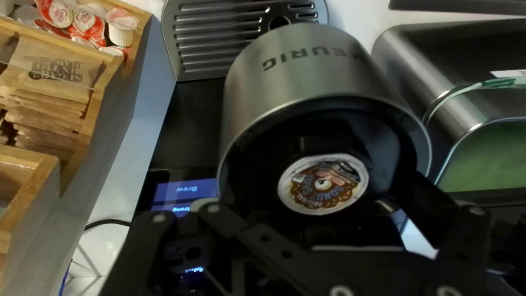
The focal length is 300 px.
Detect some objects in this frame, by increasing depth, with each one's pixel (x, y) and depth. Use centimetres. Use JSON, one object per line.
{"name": "silver Keurig coffee maker", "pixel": [310, 126], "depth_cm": 15.0}
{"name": "stainless steel container", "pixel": [288, 73], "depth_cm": 15.4}
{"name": "wooden organizer box", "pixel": [29, 181], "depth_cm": 16.0}
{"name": "coffee pod", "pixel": [319, 185], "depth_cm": 17.2}
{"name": "brown sugar packet", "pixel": [5, 91], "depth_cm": 24.0}
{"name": "brown sugar packet", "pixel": [34, 66], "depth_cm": 24.4}
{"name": "brown sugar packet", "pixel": [23, 111], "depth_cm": 25.5}
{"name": "brown sugar packet", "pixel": [56, 112], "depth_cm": 25.8}
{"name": "brown sugar packet", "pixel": [16, 119], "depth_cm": 26.0}
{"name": "wooden organizer box", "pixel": [117, 76], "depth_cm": 27.2}
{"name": "brown sugar packet", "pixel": [40, 135], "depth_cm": 27.3}
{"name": "brown sugar packet", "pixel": [63, 155], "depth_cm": 27.8}
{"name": "coffee pod", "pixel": [26, 15], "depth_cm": 33.2}
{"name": "coffee pod", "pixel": [122, 25], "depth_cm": 34.7}

